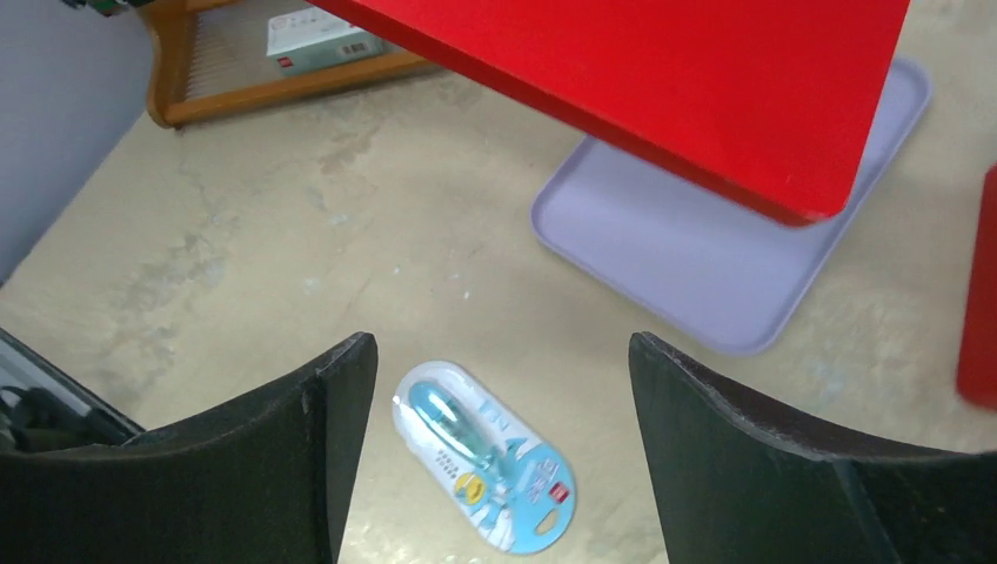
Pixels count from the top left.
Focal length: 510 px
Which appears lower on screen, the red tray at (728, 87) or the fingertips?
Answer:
The fingertips.
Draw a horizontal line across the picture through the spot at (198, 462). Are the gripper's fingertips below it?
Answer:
No.
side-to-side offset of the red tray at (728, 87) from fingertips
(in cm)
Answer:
7.6 centimeters right.
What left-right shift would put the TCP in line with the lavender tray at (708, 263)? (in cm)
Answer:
16.1 centimeters right.
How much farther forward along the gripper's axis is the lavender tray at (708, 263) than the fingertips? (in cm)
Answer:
18.8 centimeters.
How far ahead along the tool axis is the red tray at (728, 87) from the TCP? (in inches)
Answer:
3.1 inches.
